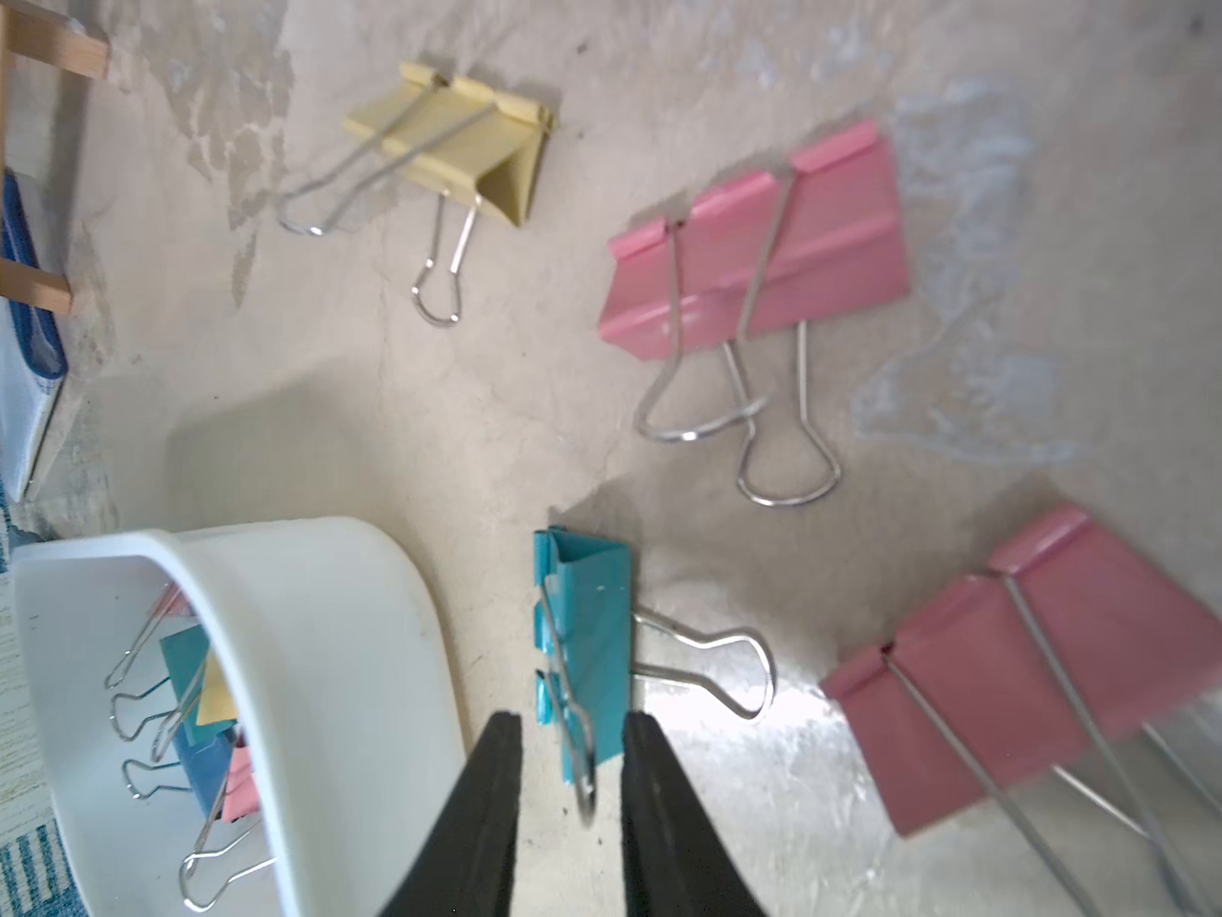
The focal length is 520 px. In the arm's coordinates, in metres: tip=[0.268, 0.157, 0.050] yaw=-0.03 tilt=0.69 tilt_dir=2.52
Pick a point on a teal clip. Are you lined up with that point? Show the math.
Teal clip: at (588, 636)
Spot straight below the gripper: (662, 659)
Offset right in the image ≈ -0.010 m
Offset up in the image ≈ 0.010 m
Image right, in the arm's axes = (cos(yaw), sin(yaw)) = (cos(-0.03), sin(-0.03)) = (1.000, -0.030)
Image up, in the arm's axes = (-sin(yaw), cos(yaw)) = (0.030, 1.000)
Move = offset right × image right + offset up × image up = -0.010 × (1.000, -0.030) + 0.010 × (0.030, 1.000) = (-0.010, 0.010) m
Target = tip + move = (0.268, 0.157) + (-0.010, 0.010) = (0.258, 0.167) m
Distance to move = √((-0.010)² + 0.010²) = 0.014 m
Lined up (within 0.02 m)? 0.014 < 0.02, so yes
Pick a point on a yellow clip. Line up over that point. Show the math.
Yellow clip: at (458, 143)
Spot straight below the gripper: (662, 659)
Offset right in the image ≈ -0.044 m
Offset up in the image ≈ 0.115 m
Image right, in the arm's axes = (cos(yaw), sin(yaw)) = (cos(-0.03), sin(-0.03)) = (1.000, -0.030)
Image up, in the arm's axes = (-sin(yaw), cos(yaw)) = (0.030, 1.000)
Move = offset right × image right + offset up × image up = -0.044 × (1.000, -0.030) + 0.115 × (0.030, 1.000) = (-0.041, 0.116) m
Target = tip + move = (0.268, 0.157) + (-0.041, 0.116) = (0.227, 0.273) m
Distance to move = √((-0.041)² + 0.116²) = 0.123 m
Already lined up (within 0.02 m)? 0.123 ≥ 0.02, so no
